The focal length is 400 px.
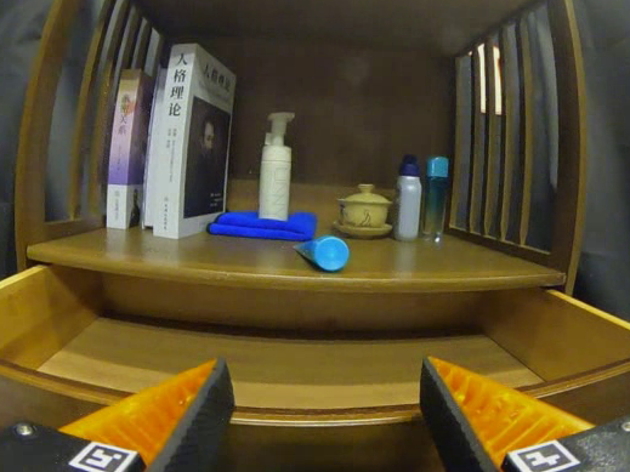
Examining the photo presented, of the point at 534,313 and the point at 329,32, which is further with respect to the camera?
the point at 329,32

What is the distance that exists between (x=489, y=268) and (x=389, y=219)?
8.96 inches

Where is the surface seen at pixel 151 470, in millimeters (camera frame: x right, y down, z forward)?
(-40, 68, 75)

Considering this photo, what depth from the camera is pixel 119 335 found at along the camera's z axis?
407mm

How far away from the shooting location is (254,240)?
1.618 ft

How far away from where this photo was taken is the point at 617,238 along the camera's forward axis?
0.91 m

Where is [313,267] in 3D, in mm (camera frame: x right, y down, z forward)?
(-1, 34, 374)

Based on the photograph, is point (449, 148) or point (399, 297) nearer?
point (399, 297)

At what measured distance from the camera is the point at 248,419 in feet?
0.49

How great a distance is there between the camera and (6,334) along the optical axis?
25.0 cm

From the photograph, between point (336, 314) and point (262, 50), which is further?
point (262, 50)

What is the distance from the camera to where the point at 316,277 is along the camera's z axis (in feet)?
1.11

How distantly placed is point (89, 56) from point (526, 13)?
0.56m

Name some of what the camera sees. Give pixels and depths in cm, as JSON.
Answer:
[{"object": "small lidded cup", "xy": [364, 212], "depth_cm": 55.4}, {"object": "folded blue cloth", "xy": [264, 227], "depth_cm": 52.1}, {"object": "small blue cylinder", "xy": [327, 252], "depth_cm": 35.0}, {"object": "countertop", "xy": [217, 256], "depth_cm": 38.6}, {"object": "white pump bottle", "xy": [274, 169], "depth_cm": 55.3}]

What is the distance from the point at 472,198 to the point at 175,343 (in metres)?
0.48

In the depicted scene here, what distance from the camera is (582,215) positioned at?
334 mm

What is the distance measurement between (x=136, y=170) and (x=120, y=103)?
0.349 ft

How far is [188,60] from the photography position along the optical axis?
1.389 ft
